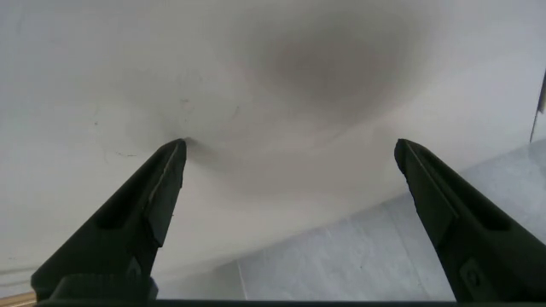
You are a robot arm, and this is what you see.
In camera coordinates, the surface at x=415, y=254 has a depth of 0.609 metres.
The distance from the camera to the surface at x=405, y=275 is 0.622 metres.
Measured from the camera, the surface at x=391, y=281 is 0.641 metres away.
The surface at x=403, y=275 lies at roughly 0.624 metres from the camera.
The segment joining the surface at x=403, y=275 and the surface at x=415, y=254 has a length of 0.057 metres.
